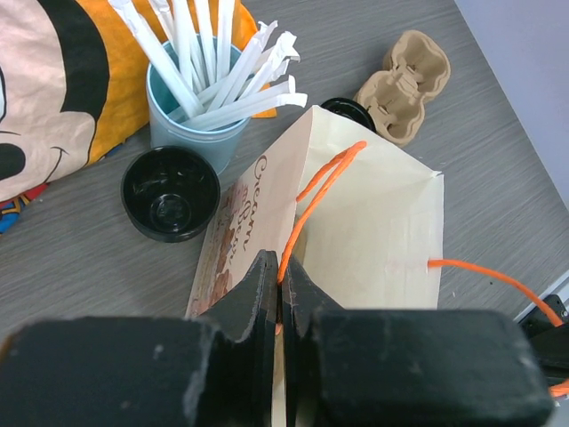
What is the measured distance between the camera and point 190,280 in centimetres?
43.5

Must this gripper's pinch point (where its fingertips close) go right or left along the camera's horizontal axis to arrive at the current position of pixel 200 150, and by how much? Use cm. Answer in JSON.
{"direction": "left", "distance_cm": 8.4}

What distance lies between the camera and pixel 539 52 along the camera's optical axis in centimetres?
65.4

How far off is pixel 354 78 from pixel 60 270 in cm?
51.1

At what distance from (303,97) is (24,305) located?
1.203 feet

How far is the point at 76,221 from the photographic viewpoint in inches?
16.05

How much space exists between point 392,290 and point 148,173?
10.38 inches

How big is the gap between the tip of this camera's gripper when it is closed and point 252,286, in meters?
0.049

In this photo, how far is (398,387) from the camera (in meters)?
0.030

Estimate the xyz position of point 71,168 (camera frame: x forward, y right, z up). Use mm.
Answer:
(371, -229, 50)

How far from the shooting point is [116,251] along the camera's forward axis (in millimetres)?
415

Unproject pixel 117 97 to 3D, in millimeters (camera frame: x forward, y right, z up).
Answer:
(364, -176, 124)

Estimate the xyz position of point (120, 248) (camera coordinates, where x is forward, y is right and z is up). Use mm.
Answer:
(417, -198, -40)

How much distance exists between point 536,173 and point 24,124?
2.708 ft

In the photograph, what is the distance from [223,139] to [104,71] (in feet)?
0.420

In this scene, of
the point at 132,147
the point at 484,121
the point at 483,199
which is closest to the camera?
the point at 132,147

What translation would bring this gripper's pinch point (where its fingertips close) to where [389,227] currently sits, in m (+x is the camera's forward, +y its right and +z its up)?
(0.146, 0.092, 0.008)

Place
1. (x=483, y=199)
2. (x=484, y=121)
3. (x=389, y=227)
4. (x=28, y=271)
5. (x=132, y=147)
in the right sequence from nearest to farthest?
(x=389, y=227), (x=28, y=271), (x=132, y=147), (x=483, y=199), (x=484, y=121)

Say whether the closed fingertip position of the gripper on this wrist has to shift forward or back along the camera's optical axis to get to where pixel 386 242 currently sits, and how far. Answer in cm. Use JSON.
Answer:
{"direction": "forward", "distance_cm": 14.2}

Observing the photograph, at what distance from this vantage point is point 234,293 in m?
0.096

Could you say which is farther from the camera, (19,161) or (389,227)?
(19,161)

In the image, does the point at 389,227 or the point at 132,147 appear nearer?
the point at 389,227

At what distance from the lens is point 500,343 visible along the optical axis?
32 millimetres

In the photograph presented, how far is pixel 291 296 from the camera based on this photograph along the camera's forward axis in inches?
3.69

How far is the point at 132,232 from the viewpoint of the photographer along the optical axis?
0.425 m

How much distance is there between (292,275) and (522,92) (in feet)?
2.632

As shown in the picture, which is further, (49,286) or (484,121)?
(484,121)
